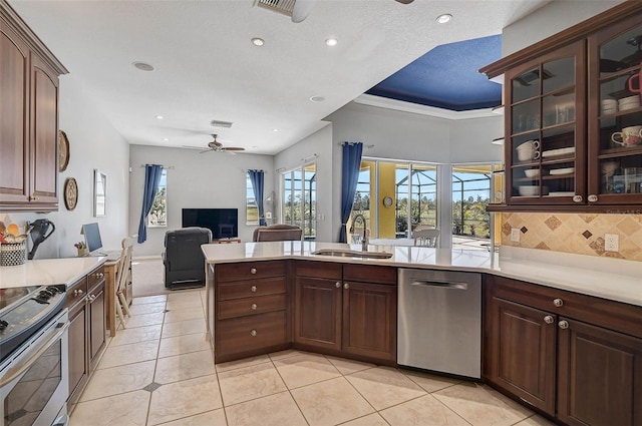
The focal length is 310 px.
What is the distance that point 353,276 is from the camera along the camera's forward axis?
2572 mm

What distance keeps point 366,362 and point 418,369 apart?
427mm

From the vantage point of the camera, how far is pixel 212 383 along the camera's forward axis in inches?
91.2

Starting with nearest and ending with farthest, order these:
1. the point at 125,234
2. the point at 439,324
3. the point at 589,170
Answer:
the point at 589,170, the point at 439,324, the point at 125,234

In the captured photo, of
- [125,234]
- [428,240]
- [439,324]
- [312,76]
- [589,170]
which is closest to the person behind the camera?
[589,170]

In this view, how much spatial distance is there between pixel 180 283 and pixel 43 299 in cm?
389

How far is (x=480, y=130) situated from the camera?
19.9ft

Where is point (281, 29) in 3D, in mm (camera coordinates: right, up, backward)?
(-346, 1602, -2668)

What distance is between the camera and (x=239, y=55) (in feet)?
10.3

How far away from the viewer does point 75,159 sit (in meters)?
3.85

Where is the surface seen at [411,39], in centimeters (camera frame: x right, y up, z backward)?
(84, 161, -283)

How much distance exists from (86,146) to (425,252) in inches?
186

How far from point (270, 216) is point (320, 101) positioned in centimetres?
515

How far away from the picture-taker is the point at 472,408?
2.04m

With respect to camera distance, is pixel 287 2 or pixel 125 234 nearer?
pixel 287 2

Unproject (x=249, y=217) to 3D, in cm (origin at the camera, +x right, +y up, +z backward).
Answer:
(-214, -12, -912)

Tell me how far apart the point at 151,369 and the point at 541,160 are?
3438mm

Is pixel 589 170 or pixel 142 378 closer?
pixel 589 170

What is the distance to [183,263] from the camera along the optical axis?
16.5 ft

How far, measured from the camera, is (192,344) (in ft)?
9.82

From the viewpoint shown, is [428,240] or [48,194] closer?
[48,194]

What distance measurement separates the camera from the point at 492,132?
6020 millimetres

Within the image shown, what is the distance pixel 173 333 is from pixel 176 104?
3316 mm
